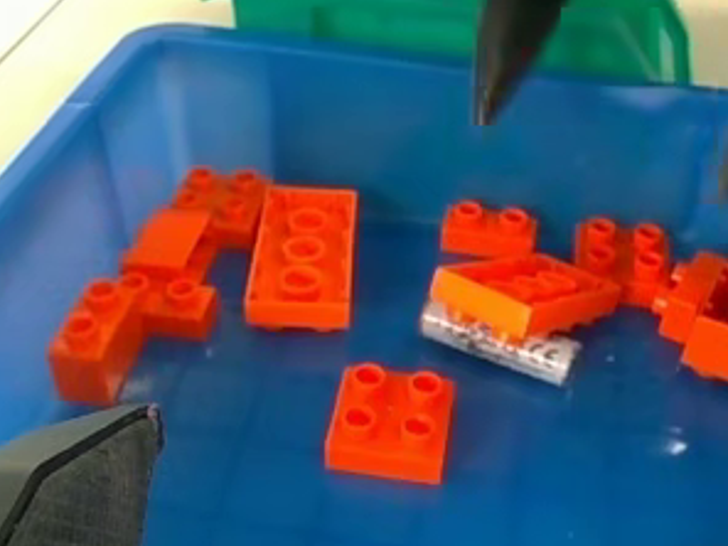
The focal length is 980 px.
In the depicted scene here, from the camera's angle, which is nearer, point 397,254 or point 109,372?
point 109,372

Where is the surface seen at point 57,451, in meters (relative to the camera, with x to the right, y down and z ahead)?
(-0.025, 0.015, 0.080)

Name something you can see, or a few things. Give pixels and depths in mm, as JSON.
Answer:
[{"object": "orange brick", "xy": [527, 288], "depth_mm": 275}, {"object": "battery", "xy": [495, 345], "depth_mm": 275}]

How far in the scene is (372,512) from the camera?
0.787 feet

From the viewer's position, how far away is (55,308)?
26.7 cm

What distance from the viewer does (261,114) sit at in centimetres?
32.9

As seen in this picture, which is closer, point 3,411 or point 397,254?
point 3,411

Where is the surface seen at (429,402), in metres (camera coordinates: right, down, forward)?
(0.017, 0.034, 0.254)

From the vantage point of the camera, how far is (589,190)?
1.046ft

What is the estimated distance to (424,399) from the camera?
0.254m

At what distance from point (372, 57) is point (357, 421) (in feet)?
0.400

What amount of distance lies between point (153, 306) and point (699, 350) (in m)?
0.158

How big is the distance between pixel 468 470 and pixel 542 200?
0.359 ft

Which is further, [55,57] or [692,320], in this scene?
[55,57]

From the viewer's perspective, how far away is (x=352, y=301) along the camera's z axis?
0.303 metres

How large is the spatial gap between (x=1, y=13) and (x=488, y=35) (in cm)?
31.3

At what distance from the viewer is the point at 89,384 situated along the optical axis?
265 mm

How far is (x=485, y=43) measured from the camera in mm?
264
